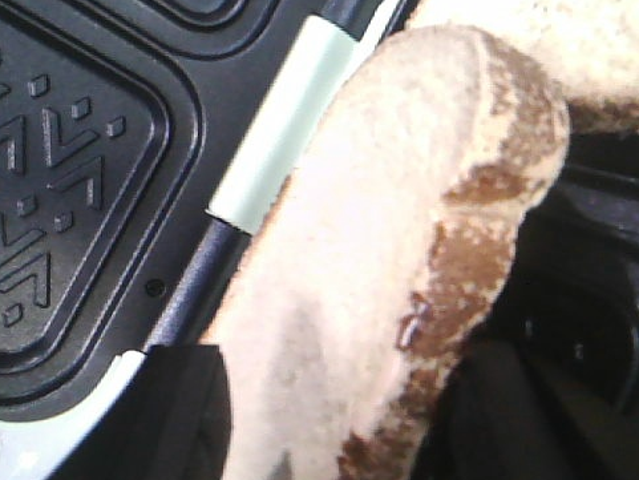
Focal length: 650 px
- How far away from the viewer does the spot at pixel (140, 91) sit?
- It's about 21.0 centimetres away.
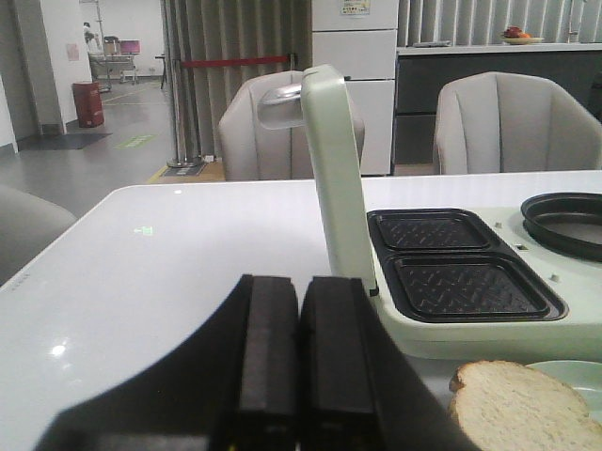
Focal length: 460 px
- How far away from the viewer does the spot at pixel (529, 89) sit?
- It's about 136.5 centimetres away.
